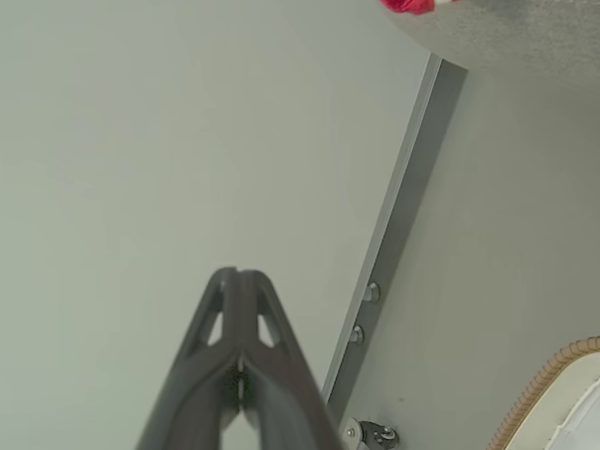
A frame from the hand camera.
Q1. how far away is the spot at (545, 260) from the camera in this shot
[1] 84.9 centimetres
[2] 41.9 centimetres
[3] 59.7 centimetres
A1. 3

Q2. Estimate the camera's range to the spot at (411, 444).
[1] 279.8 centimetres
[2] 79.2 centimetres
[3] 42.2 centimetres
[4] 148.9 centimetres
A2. 2

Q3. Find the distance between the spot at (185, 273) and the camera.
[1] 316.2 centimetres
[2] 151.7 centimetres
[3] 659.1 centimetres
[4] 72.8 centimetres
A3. 4

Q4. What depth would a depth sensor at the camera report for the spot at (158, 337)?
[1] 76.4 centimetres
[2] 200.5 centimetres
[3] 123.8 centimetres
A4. 1

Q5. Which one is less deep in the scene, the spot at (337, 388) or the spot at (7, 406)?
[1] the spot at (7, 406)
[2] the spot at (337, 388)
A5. 1

